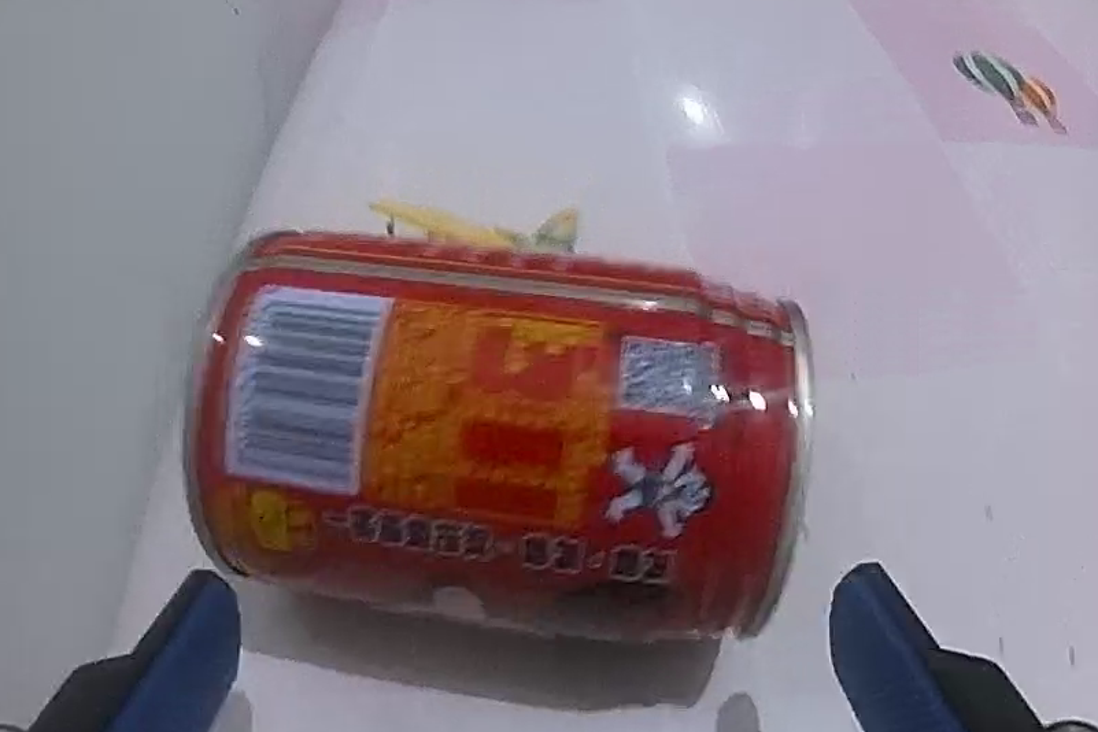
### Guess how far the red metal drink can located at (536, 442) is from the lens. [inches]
The distance from the camera to the red metal drink can located at (536, 442) is 4.5 in.

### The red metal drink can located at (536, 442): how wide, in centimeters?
The real-world width of the red metal drink can located at (536, 442) is close to 5.5 cm.

